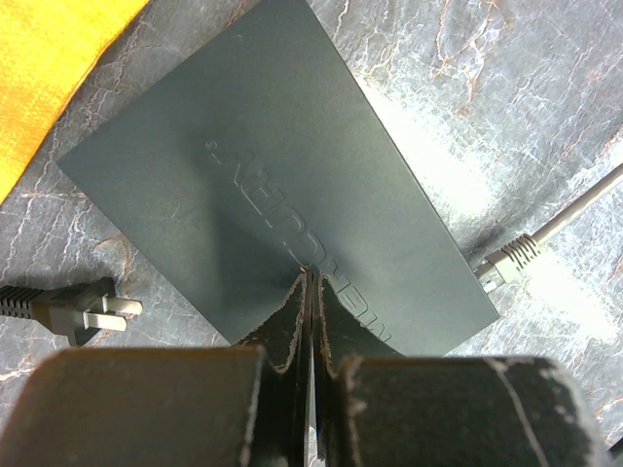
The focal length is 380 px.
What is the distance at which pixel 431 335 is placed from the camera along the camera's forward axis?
0.17m

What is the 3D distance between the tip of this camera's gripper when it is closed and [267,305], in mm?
21

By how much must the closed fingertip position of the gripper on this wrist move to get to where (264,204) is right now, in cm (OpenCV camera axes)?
(-1.8, -3.0, -0.8)

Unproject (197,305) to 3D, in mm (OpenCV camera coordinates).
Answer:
(-47, 28, 150)

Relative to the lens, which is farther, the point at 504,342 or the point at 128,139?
the point at 504,342

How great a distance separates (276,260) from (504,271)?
0.10m

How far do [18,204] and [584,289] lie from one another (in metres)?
0.27

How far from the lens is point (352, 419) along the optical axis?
0.03 meters

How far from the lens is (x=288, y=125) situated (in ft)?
0.44

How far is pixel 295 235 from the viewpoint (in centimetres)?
14.6

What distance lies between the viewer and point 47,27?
11.6 cm

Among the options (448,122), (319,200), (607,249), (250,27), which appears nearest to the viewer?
(250,27)

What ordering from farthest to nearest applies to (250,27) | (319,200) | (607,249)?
(607,249) > (319,200) > (250,27)

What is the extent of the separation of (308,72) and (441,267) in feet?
0.30

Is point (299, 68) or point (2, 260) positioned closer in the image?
point (299, 68)

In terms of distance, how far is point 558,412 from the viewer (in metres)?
0.03

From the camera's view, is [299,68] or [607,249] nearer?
[299,68]

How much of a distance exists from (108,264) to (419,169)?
14.2cm

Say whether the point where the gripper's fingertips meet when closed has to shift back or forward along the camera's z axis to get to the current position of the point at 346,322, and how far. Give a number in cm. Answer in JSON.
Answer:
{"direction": "back", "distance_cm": 5.0}

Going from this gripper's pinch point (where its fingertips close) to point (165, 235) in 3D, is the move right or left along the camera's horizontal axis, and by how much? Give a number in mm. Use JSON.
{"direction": "left", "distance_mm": 54}

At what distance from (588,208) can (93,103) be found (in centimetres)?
21.9

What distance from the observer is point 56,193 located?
15.3cm

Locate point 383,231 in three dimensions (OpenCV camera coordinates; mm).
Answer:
(26, -1, 150)

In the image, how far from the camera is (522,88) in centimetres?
16.7

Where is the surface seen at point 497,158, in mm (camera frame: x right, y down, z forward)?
(83, -35, 175)

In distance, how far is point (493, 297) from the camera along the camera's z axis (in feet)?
0.65

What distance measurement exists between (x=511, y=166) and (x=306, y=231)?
0.10 meters
